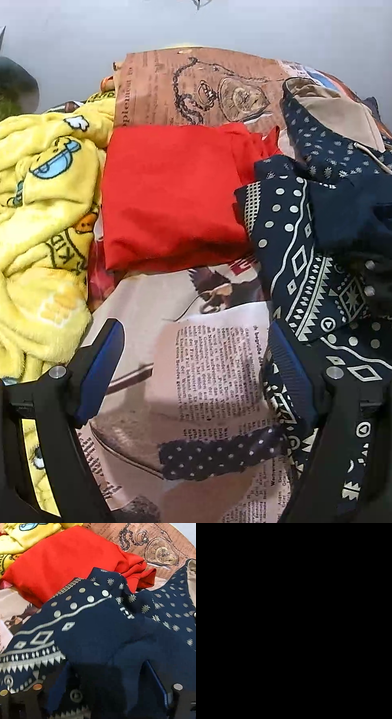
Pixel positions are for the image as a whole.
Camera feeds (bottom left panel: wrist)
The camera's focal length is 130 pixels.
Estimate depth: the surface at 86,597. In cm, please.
Relative to the camera, the surface at 86,597 sits at a depth of 13.6cm.
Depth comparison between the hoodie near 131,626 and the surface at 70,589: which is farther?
Comparing how far the hoodie near 131,626 and the surface at 70,589 are from the camera, the farther is the surface at 70,589.
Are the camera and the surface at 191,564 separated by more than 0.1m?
yes
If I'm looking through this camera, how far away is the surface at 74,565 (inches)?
The surface at 74,565 sits 7.7in from the camera.
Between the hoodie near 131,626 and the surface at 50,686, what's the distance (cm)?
A string stretched from the hoodie near 131,626 to the surface at 50,686 would measure 9.1cm.
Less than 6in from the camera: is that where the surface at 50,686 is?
yes
